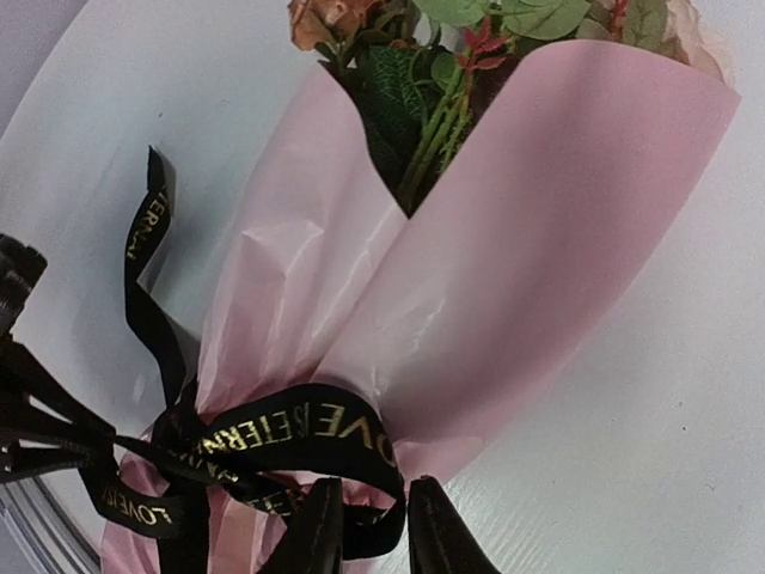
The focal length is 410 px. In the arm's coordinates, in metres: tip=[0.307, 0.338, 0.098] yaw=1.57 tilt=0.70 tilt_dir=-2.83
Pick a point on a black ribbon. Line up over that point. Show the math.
Black ribbon: pixel (299, 437)
Going straight down, the gripper lands at: (398, 474)
Offset right in the image ≈ -0.031 m
Offset up in the image ≈ 0.010 m
Image right, in the arm's axes = (cos(yaw), sin(yaw)) = (cos(1.57), sin(1.57)) = (0.001, 1.000)
Image up, in the arm's axes = (-sin(yaw), cos(yaw)) = (-1.000, 0.001)
Move = offset right * image right + offset up * image up = -0.031 * (0.001, 1.000) + 0.010 * (-1.000, 0.001) = (-0.010, -0.031) m
Goal = tip + move = (0.307, 0.338) + (-0.010, -0.031) = (0.297, 0.307) m
Distance to move = sqrt((-0.010)^2 + (-0.031)^2) = 0.033 m
Lined up to begin with (within 0.02 m)? 0.033 >= 0.02, so no
